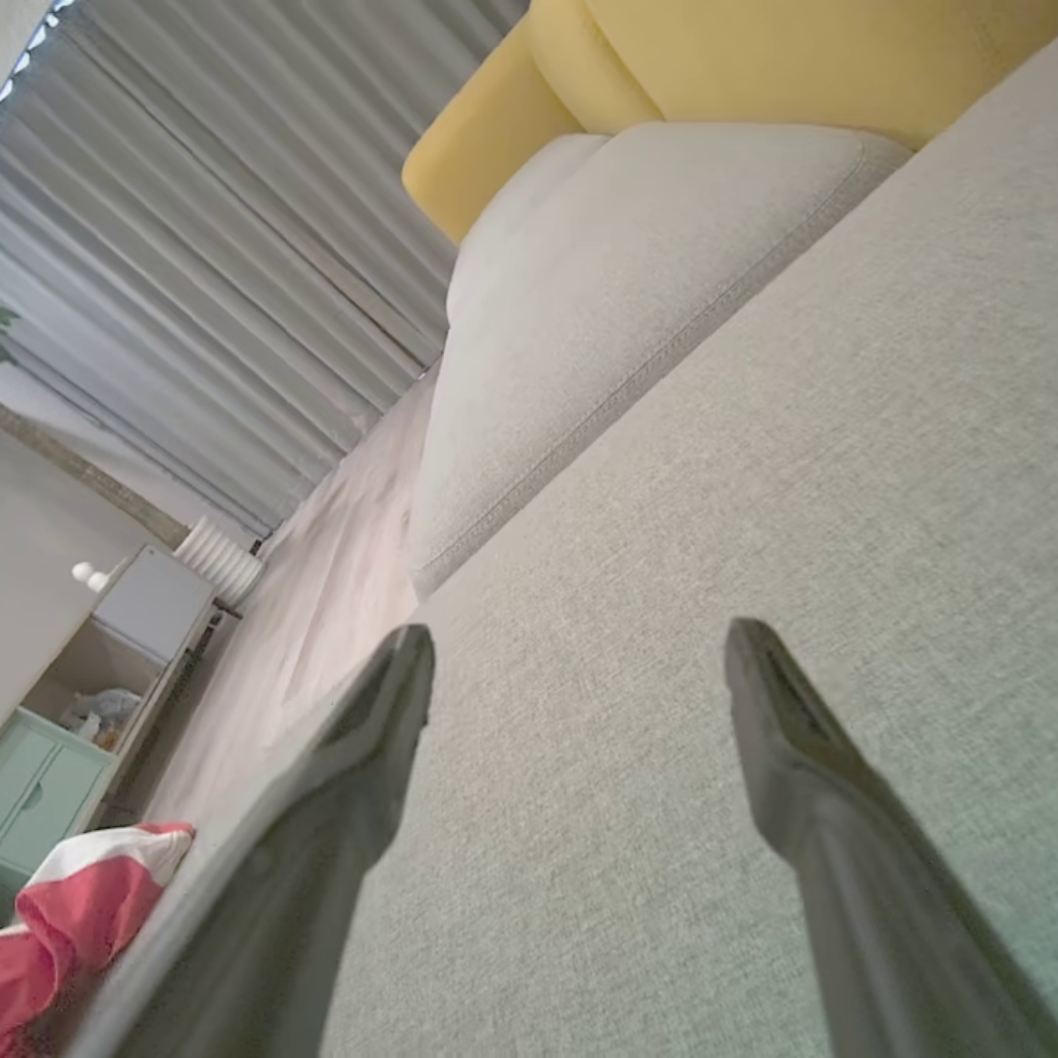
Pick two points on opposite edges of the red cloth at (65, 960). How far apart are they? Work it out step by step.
Actual size: about 6.0 cm
Edge pixels: (19, 921), (91, 982)
Size in the image = sqrt((91 - 19)^2 + (982 - 921)^2) = 94 px
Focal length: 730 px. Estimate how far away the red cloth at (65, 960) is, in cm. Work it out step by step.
Distance from the camera = focal length * actual size / size in the image = 730 * 6.0 / 94 = 46.6 cm
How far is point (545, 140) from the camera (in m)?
2.419
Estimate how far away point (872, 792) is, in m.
0.076
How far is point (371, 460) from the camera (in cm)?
318.5
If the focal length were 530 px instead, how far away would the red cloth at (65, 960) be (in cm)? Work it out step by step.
Distance from the camera = focal length * actual size / size in the image = 530 * 6.0 / 94 = 33.8 cm
